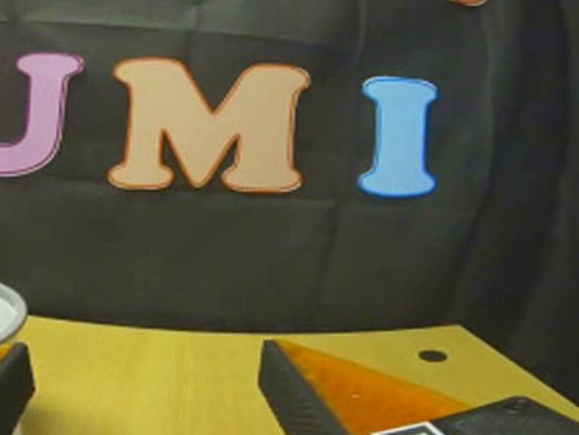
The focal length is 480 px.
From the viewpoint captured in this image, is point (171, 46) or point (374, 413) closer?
point (374, 413)

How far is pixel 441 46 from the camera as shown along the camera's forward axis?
32.88 inches

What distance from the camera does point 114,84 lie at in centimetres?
72.4

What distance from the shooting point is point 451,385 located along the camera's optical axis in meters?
0.648

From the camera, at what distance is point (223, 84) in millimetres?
791

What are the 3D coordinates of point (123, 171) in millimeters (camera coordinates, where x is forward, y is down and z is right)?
(757, -87, -283)

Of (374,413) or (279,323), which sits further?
(279,323)

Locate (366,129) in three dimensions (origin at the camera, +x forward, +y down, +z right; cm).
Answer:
(83.6, -17.6, 14.6)

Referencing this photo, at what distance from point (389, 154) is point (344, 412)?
78.8 cm

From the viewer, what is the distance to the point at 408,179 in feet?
2.819

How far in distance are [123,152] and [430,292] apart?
653 mm

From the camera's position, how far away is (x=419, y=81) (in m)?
0.840

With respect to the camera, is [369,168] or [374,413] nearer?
[374,413]

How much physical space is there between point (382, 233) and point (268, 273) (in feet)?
0.734

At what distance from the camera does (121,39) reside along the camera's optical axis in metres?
0.715

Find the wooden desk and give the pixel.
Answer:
(149, 382)

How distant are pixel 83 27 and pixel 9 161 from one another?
30.7cm

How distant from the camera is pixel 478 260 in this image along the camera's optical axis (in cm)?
89.0
